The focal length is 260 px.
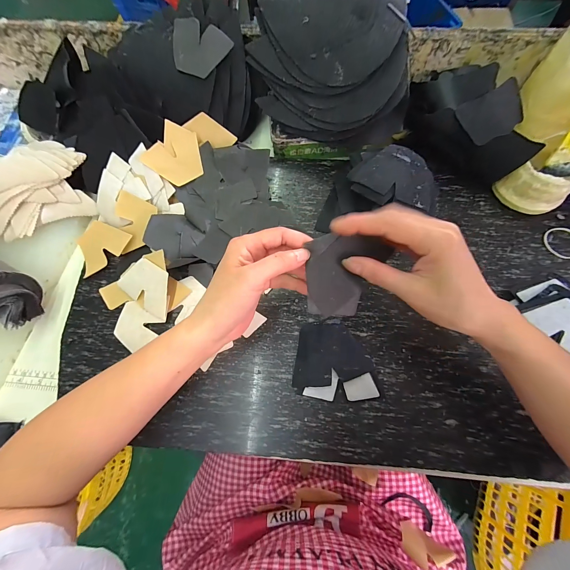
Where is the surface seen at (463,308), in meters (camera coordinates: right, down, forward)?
(0.129, 0.017, 0.188)

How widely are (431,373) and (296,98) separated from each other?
0.386 meters

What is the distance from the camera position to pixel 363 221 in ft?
0.662

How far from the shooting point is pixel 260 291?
0.676 feet

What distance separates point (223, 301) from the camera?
0.650 ft

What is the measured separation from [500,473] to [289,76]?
1.712ft

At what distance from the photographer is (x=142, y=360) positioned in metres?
0.213

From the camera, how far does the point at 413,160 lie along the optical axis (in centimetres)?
31.8

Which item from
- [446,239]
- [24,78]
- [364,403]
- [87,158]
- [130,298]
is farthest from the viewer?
[24,78]

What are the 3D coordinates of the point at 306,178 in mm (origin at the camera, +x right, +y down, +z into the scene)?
(32, -158, 383)

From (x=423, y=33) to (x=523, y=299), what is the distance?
0.368m

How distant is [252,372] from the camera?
30.7cm

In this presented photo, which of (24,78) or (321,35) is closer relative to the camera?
(321,35)

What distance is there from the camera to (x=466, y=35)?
1.126 feet

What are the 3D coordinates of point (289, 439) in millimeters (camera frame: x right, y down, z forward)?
(5, 171, 286)

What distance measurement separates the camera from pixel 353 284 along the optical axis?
24.2cm

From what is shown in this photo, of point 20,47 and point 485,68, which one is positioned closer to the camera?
point 485,68

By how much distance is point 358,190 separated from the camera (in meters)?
0.320

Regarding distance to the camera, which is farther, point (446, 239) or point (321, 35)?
point (321, 35)

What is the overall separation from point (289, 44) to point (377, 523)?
2.080 ft

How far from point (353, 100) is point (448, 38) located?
0.162 m

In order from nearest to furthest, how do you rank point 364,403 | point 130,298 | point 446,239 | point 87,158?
1. point 446,239
2. point 364,403
3. point 130,298
4. point 87,158
